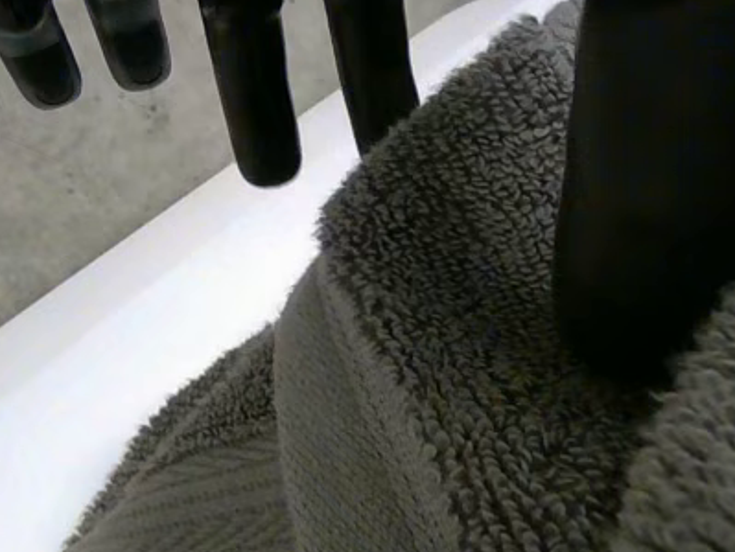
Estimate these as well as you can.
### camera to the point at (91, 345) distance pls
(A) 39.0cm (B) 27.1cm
(A)

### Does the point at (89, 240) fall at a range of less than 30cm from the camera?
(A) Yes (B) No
(B)

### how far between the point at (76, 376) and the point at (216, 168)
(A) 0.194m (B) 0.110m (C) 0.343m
(C)

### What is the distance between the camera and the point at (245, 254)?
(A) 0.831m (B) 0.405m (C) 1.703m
(B)

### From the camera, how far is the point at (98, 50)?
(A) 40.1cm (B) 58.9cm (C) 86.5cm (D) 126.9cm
(B)

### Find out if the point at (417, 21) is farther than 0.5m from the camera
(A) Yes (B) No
(A)

